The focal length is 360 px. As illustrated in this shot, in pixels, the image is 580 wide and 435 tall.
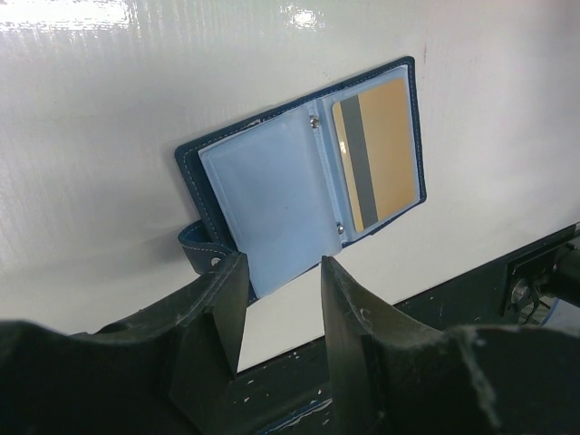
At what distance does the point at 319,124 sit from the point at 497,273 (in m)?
0.28

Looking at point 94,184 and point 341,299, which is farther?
point 94,184

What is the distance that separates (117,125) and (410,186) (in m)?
0.18

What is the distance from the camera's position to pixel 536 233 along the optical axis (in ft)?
1.26

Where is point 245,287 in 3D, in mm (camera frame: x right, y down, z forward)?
(-20, 27, 144)

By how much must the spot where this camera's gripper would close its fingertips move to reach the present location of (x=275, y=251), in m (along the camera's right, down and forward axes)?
(-0.006, 0.001, 0.056)

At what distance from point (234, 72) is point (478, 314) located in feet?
1.15

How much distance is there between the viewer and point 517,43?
0.874 ft

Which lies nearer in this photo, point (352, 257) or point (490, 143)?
point (352, 257)

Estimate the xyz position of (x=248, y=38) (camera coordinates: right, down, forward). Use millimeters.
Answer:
(-21, -87, 168)

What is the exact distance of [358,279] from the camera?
263 mm

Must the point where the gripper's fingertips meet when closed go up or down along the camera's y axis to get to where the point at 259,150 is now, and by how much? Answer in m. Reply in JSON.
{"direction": "up", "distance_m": 0.052}

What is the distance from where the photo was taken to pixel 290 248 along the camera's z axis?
0.690 ft

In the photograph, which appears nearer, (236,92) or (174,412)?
(174,412)

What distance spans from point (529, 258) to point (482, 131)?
7.45 inches

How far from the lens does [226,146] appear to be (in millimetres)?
173

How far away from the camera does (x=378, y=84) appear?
206 millimetres

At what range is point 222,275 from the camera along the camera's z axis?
11.3cm

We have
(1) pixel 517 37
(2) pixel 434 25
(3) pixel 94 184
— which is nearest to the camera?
(3) pixel 94 184

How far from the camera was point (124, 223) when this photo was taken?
167 millimetres

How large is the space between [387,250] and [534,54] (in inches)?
7.79

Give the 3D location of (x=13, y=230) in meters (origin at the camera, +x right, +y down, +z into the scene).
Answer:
(-0.117, 0.004, 0.145)

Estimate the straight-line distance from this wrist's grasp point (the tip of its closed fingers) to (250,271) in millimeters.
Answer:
55

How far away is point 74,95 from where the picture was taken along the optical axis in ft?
0.46

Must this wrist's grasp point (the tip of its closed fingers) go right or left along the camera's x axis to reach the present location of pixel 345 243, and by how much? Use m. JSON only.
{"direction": "right", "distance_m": 0.039}

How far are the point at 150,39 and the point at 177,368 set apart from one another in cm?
13.9

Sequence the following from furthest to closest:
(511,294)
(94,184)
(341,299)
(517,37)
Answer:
1. (511,294)
2. (517,37)
3. (94,184)
4. (341,299)
